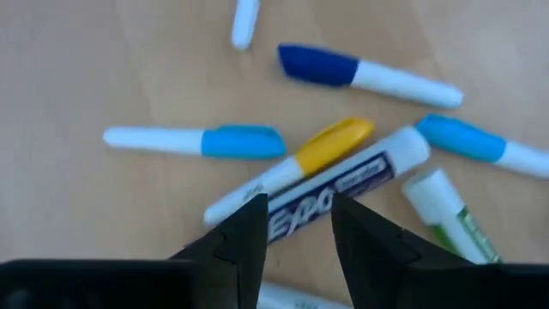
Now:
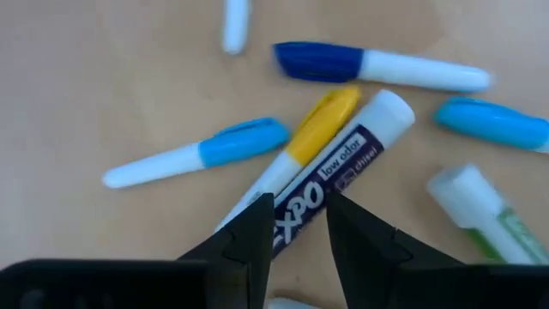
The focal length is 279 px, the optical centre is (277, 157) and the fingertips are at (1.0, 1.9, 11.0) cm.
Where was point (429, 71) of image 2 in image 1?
[412, 86]
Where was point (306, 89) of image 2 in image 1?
[304, 89]
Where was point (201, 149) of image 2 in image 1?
[203, 139]
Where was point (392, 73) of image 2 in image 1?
[381, 84]
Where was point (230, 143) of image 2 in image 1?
[231, 141]
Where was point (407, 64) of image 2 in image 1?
[394, 77]
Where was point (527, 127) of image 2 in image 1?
[488, 144]
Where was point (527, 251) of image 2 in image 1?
[478, 246]
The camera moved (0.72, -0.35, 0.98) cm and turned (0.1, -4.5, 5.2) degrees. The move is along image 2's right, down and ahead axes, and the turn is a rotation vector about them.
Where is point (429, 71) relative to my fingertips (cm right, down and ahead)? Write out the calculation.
In image 1: (412, 86)
Lens distortion: small
With the camera's turn undone = (412, 86) rotated by (-0.1, 4.5, -5.2) degrees = (433, 70)
Parallax in x = 433 - 429 = 4 px, too small to triangulate
Depth by eye ≈ 10.5 cm
Right of the camera = (x - centre x) · depth / focal length = (429 - 277) · 10.5 / 279 = 5.7 cm
Down from the camera = (y - centre y) · depth / focal length = (71 - 157) · 10.5 / 279 = -3.2 cm
Offset = (right, down, depth) - fingertips = (5.7, -3.2, 10.5) - (1.0, 1.9, 11.0) = (4.7, -5.1, -0.5) cm
Between the fingers? no
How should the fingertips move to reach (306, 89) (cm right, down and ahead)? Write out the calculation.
In image 1: (304, 89)
Lens distortion: small
With the camera's turn undone = (304, 89) rotated by (-0.1, 4.5, -5.2) degrees = (320, 86)
Parallax in x = 320 - 306 = 14 px
Pixels from centre = 320 - 277 = 43 px
Depth = (focal length · move right - pixels from centre · move ahead) / parallax = (279 · 0.72 - 43 · 0.98) / 14 = (200.88 - 42.14) / 14 = 158.74 / 14 = 11.3 cm
Right of the camera = (x - centre x) · depth / focal length = (306 - 277) · 11.3 / 279 = 1.2 cm
Down from the camera = (y - centre y) · depth / focal length = (89 - 157) · 11.3 / 279 = -2.8 cm
Offset = (right, down, depth) - fingertips = (1.2, -2.8, 11.3) - (1.0, 1.9, 11.0) = (0.2, -4.7, 0.3) cm
Between the fingers? no
